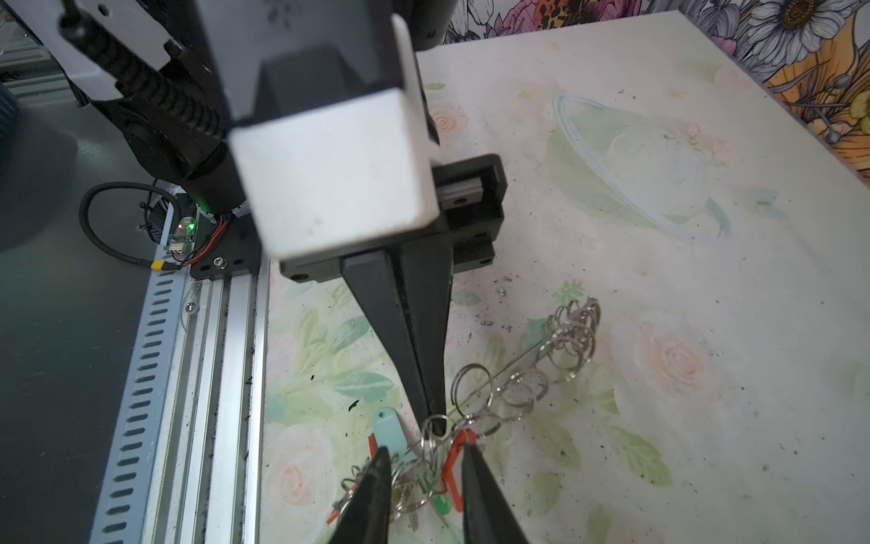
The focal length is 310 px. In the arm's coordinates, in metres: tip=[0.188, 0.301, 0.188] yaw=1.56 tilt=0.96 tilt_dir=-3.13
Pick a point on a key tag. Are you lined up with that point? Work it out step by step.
Key tag: at (451, 473)
Spot straight below the gripper: (431, 461)
Error right in the picture ≈ 0.012 m
Error up in the picture ≈ -0.005 m
Picture right, in the arm's axes = (cos(yaw), sin(yaw)) = (cos(1.56), sin(1.56)) = (0.011, 1.000)
Picture up, in the arm's axes = (-sin(yaw), cos(yaw)) = (-1.000, 0.011)
Move = error right × picture right + error up × picture up = 0.012 × (0.011, 1.000) + (-0.005) × (-1.000, 0.011) = (0.005, 0.012) m
New position = tip + move = (0.188, 0.301) + (0.005, 0.012) = (0.193, 0.313) m
Length of the move = √(0.005² + 0.012²) = 0.013 m
Lined up (within 0.02 m)? 0.013 < 0.02, so yes
